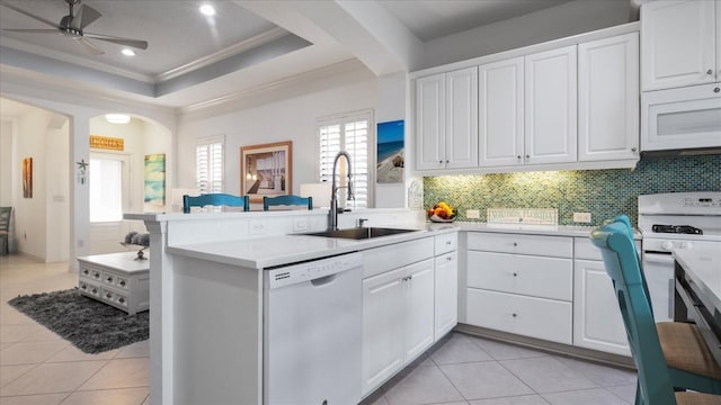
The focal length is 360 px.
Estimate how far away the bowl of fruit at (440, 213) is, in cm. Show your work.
Edge pixels: (426, 212), (457, 212)
True size ≈ 30.3 cm
Size in the image = 457 - 426 = 31 px
Distance from the camera = focal length × true size / size in the image = 360 × 30.3 / 31 = 351.9 cm
